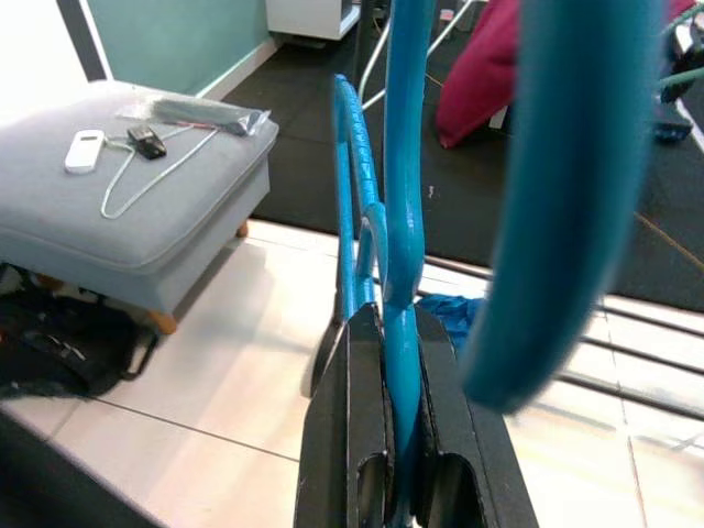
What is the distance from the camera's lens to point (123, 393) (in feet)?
3.07

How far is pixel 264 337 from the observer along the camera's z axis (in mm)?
1031

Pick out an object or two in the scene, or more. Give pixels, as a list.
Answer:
- blue hanger (399, 220)

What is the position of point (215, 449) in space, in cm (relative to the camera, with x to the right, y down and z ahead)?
(-26.3, 36.6, 85.2)

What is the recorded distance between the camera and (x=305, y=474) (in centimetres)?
6.4

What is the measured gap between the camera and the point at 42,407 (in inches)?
35.19

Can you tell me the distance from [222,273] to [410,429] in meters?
1.16

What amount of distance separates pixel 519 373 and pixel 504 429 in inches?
0.53

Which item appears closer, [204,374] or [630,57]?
[630,57]

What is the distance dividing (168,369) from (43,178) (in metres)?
0.45

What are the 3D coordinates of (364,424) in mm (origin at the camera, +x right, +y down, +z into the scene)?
(2, 25, 66)

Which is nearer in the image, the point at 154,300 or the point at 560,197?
the point at 560,197

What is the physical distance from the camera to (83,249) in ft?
2.53

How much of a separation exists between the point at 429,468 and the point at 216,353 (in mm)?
1006

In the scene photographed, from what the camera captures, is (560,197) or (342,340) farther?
(342,340)

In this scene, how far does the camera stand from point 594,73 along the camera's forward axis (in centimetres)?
5.0

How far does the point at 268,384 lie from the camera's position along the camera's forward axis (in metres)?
0.94

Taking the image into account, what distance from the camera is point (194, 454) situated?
0.84 m
